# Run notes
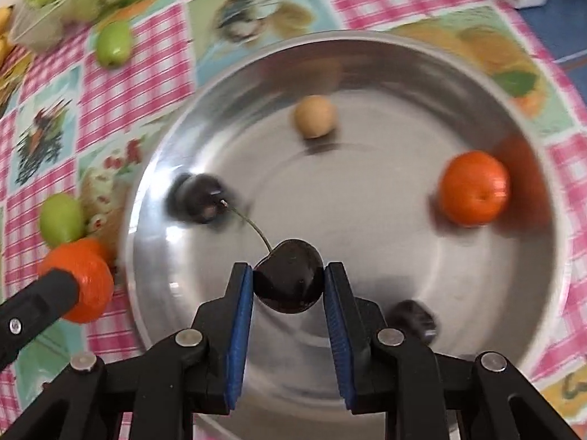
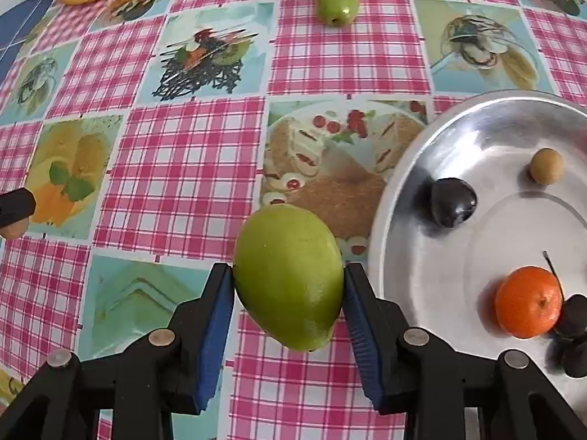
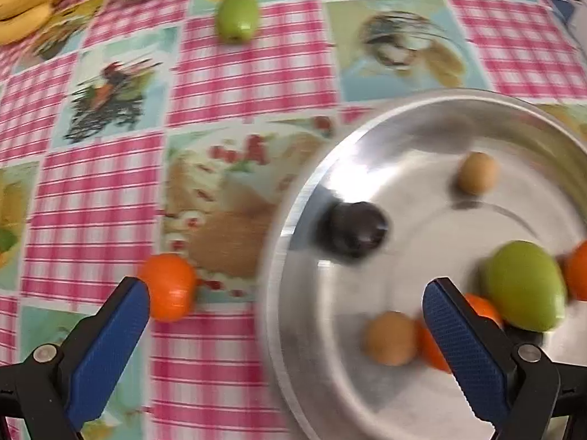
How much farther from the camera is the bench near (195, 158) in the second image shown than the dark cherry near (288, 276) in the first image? 12.7 cm
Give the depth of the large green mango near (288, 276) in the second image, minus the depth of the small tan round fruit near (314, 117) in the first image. -8.4 cm
